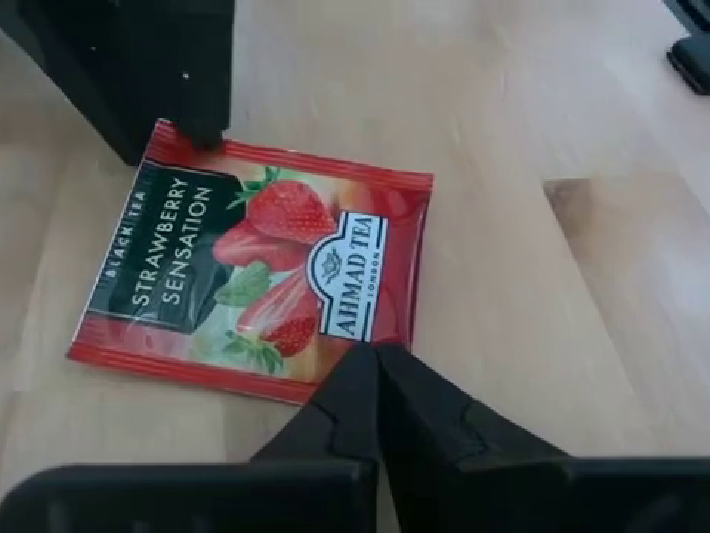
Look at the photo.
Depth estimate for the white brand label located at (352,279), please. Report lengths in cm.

About 11.3 cm

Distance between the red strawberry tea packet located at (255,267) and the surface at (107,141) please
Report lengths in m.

About 0.056 m

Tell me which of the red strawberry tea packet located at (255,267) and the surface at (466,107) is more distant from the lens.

The surface at (466,107)

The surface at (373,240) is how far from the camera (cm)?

About 11.9 cm

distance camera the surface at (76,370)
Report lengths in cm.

About 9.8 cm

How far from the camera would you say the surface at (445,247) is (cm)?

About 12.3 cm

